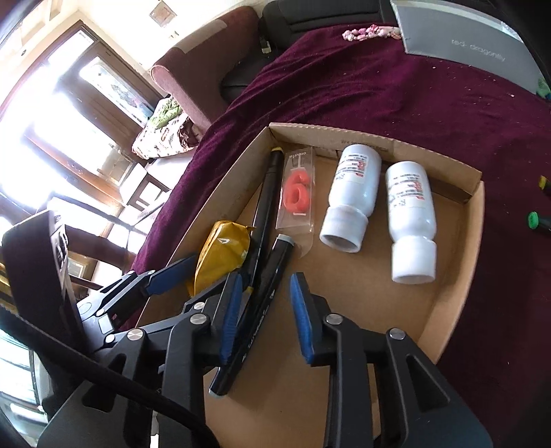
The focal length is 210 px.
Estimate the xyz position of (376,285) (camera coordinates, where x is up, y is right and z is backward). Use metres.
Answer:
(-0.038, 0.072, -0.121)

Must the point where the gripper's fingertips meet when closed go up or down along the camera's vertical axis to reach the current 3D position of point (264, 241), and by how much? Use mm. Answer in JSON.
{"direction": "up", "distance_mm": 25}

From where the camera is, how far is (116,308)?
12.1cm

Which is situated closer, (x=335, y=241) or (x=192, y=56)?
(x=335, y=241)

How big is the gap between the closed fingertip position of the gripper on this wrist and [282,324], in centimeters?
3.6

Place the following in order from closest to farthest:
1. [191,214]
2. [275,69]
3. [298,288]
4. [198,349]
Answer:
[198,349] → [298,288] → [191,214] → [275,69]

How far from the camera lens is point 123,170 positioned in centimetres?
235.3

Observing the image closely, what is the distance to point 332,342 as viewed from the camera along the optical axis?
67 millimetres

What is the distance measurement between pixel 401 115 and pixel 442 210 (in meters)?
0.114

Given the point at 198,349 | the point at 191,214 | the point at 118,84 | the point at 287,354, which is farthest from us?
the point at 118,84

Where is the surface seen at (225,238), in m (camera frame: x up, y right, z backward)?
(-0.008, -0.027, -0.148)

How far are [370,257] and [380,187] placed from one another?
0.182 feet

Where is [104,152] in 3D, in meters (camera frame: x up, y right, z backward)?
(0.978, -2.115, -2.076)

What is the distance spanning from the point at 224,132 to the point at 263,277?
8.80 inches

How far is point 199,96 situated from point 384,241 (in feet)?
4.018

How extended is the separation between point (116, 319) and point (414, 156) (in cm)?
24.3

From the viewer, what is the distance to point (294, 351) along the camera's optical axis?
0.126m

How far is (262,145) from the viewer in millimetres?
199

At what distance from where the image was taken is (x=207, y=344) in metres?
0.068

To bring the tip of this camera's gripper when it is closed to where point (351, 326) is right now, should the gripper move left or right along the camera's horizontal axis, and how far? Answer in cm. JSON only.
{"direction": "right", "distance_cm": 3.2}

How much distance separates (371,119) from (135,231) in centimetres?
104.4

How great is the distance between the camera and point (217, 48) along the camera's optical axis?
2.995 ft

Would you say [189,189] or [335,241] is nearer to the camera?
[335,241]

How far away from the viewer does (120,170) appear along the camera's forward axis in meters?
2.321

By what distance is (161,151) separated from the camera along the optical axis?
175.5 centimetres

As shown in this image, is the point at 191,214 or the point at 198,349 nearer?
the point at 198,349

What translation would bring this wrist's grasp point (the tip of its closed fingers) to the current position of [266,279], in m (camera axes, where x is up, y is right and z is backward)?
(-0.001, 0.000, -0.018)
